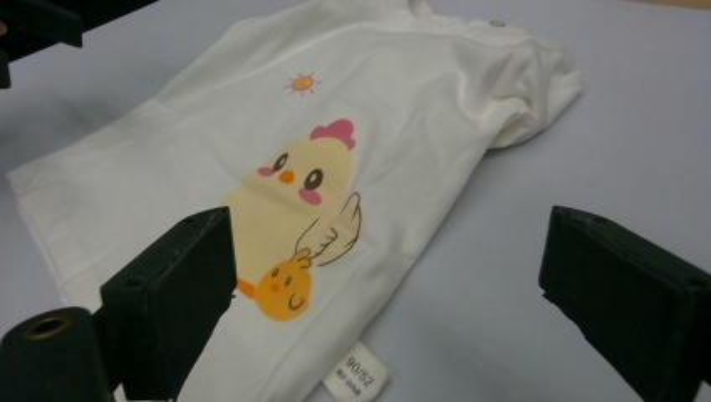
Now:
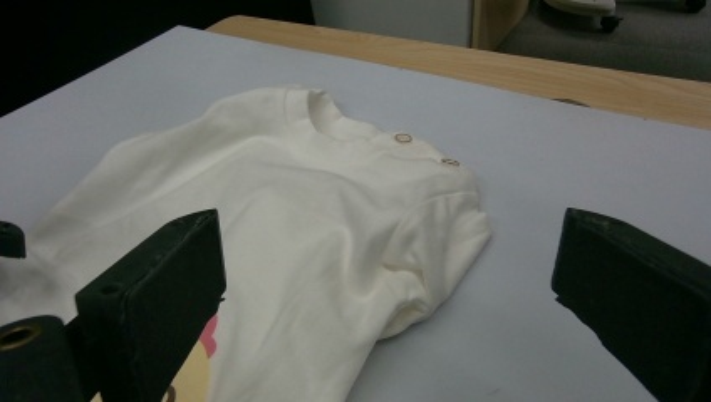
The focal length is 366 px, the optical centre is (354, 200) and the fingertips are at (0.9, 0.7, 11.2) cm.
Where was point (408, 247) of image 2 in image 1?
[520, 75]
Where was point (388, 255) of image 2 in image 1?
[500, 84]
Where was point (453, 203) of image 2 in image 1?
[551, 59]
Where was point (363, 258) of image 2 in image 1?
[478, 86]
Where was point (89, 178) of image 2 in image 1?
[215, 46]
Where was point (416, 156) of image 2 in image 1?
[511, 33]
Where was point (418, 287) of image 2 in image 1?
[526, 107]
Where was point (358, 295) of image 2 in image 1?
[473, 114]
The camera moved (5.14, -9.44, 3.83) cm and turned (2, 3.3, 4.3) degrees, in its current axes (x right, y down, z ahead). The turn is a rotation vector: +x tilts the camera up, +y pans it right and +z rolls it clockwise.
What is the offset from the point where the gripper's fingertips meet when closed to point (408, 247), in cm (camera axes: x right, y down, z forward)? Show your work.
Same point in image 1: (520, 75)
Lens distortion: small
Without the rotation = (520, 75) rotated by (-2, -3.3, -4.3) degrees = (485, 81)
Shift in y = 81 - 247 = -166 px
Pixels from centre = 81 - 200 = -119 px
Depth = (focal length * move down - pixels from centre * move ahead) / shift = (366 * (-9.44) - (-119) * 3.83) / (-166) = (-3455.04 - (-455.77)) / (-166) = -2999.27 / (-166) = 18.1 cm
Right of the camera = (x - centre x) * depth / focal length = (408 - 354) * 18.1 / 366 = 2.7 cm
Down from the camera = (y - centre y) * depth / focal length = (247 - 200) * 18.1 / 366 = 2.3 cm
Offset = (right, down, depth) - fingertips = (2.7, 2.3, 18.1) - (0.9, 0.7, 11.2) = (1.8, 1.6, 6.9) cm
Is that point where the fingertips would close? no
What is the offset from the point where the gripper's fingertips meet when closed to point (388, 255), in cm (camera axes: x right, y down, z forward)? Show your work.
Same point in image 1: (500, 84)
Lens distortion: small
Without the rotation = (500, 84) rotated by (-2, -3.3, -4.3) degrees = (466, 91)
Shift in y = 91 - 255 = -164 px
Pixels from centre = 91 - 200 = -109 px
Depth = (focal length * move down - pixels from centre * move ahead) / shift = (366 * (-9.44) - (-109) * 3.83) / (-164) = (-3455.04 - (-417.47)) / (-164) = -3037.57 / (-164) = 18.5 cm
Right of the camera = (x - centre x) * depth / focal length = (388 - 354) * 18.5 / 366 = 1.7 cm
Down from the camera = (y - centre y) * depth / focal length = (255 - 200) * 18.5 / 366 = 2.8 cm
Offset = (right, down, depth) - fingertips = (1.7, 2.8, 18.5) - (0.9, 0.7, 11.2) = (0.8, 2.1, 7.3) cm
Is that point where the fingertips would close? no
